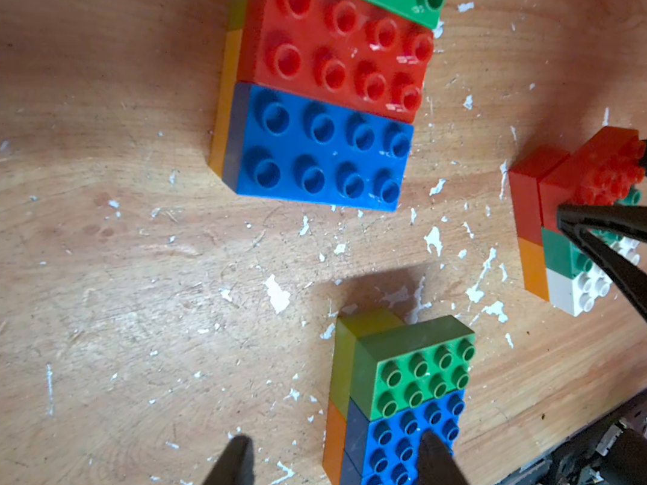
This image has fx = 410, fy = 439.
Would you say the blue brick @ [310, 151] or the lime brick @ [354, 327] is farther from the gripper's fingertips? Return JSON. Answer: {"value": "lime brick"}
The blue brick @ [310, 151] is fixed in place; which horizontal direction should the dark green lego brick @ [410, 362] be shifted to reach it? Return JSON. Answer: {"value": "left"}
From the blue brick @ [310, 151], is the dark green lego brick @ [410, 362] down or up in the frame? Return JSON. Answer: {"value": "down"}
